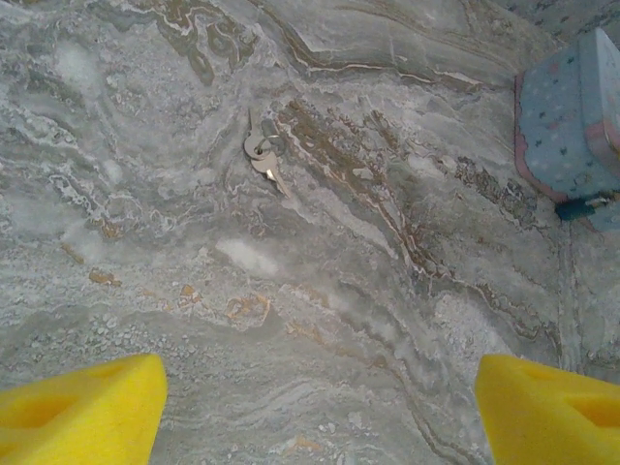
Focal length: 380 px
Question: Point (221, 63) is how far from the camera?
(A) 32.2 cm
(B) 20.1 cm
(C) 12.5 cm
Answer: B

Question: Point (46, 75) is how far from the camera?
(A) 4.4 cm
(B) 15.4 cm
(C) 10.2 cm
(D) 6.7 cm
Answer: B

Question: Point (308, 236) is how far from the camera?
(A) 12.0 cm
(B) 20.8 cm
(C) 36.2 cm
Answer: B

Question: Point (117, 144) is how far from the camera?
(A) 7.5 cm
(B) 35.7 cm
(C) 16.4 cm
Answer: C

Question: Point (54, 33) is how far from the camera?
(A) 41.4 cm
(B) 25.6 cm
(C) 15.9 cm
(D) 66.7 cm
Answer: C

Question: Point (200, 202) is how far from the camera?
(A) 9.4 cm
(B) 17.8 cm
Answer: B

